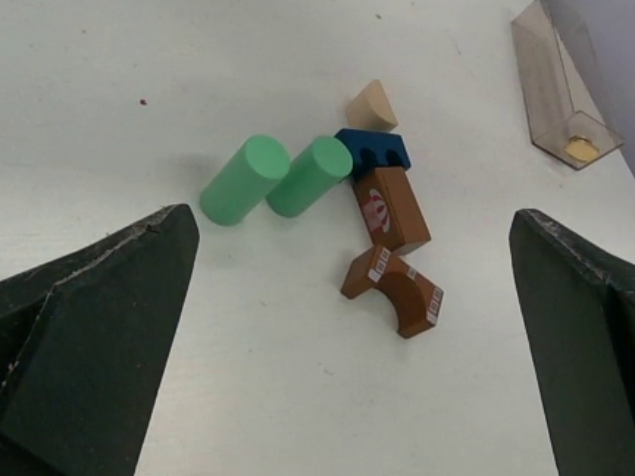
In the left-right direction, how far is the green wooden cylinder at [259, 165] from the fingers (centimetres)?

left by 5.6

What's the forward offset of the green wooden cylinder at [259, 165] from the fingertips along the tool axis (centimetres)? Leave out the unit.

11.2

